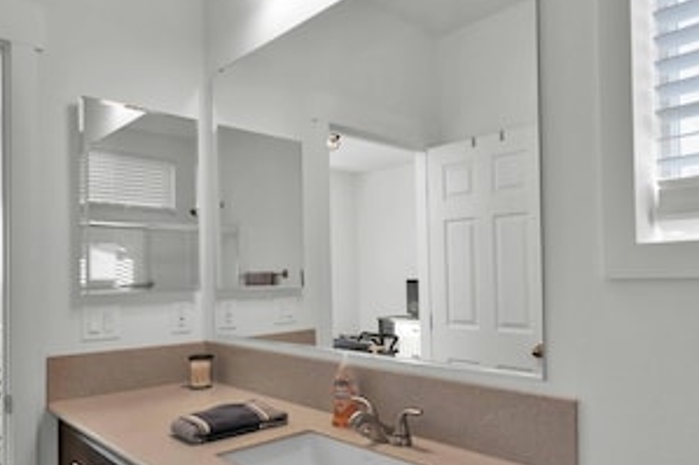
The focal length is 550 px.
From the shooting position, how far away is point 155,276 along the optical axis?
2011mm

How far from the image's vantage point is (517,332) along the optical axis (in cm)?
109

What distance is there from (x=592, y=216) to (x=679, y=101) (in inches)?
9.5

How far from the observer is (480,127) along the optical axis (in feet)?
3.89

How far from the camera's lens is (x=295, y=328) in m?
1.73

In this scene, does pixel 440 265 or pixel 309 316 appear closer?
pixel 440 265

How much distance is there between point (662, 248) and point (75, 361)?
1734mm

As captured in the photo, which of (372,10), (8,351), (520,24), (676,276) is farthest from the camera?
(8,351)

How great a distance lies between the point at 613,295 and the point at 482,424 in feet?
1.32

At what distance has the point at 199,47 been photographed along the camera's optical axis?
2.19 meters

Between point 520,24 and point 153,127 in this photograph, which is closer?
point 520,24

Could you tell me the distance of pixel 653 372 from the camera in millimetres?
873

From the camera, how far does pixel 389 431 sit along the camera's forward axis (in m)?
1.26

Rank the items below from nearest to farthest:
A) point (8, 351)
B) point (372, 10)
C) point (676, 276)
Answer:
point (676, 276) < point (372, 10) < point (8, 351)

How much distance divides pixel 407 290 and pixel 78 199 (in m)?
1.16

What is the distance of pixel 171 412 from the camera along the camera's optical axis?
1.63 metres

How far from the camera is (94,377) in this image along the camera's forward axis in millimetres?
1857

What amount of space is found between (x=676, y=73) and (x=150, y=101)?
5.55 ft

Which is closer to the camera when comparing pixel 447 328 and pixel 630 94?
pixel 630 94

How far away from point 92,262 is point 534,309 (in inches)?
57.5

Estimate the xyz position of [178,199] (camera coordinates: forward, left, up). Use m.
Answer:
(2.08, 0.60, 0.11)

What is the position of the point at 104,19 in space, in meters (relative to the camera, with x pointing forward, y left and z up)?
(1.98, 0.79, 0.69)

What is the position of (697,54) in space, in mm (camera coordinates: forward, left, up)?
(909, -603, 302)
